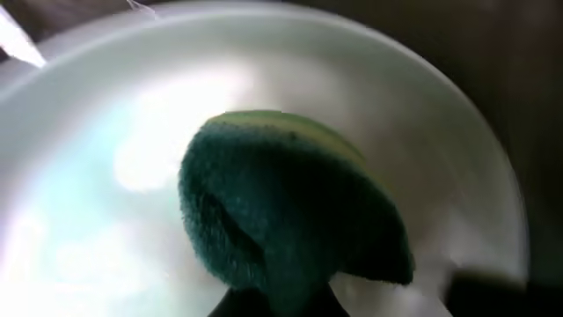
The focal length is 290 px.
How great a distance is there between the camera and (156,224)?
0.095 m

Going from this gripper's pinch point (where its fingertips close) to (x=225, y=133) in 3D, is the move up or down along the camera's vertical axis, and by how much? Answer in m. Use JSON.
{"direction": "up", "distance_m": 0.041}

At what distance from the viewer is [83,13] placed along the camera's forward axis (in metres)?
0.076

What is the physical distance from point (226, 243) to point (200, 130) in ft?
0.115

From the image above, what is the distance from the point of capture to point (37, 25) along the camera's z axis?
2.92 inches

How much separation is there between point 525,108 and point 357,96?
74mm

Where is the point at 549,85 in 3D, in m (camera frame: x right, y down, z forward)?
(0.106, -0.029, 0.112)

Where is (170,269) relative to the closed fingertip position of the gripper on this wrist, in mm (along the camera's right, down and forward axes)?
(-37, 4, 2)

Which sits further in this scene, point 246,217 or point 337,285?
point 337,285

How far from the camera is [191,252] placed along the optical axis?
0.319ft

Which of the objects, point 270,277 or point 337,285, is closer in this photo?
point 270,277

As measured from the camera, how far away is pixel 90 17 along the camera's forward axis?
77 millimetres

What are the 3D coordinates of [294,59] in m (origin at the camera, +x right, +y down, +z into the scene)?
(0.004, -0.031, 0.089)

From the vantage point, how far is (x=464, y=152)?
109 millimetres

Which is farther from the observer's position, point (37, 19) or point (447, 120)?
point (447, 120)

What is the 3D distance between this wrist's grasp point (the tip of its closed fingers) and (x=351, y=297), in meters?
0.037

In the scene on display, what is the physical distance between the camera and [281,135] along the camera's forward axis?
0.279ft

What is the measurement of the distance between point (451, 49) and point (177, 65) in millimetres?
93

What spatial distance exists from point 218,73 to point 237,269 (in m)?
0.060

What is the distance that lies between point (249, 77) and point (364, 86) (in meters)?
0.038

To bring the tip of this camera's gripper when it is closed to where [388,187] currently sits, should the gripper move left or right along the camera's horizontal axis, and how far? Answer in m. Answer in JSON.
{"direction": "right", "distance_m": 0.039}

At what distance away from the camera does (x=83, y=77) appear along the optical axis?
0.081 metres

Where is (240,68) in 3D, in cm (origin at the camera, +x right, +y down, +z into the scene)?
(-1.3, -2.8, 8.8)

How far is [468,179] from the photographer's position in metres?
0.112

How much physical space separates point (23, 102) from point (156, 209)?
46mm
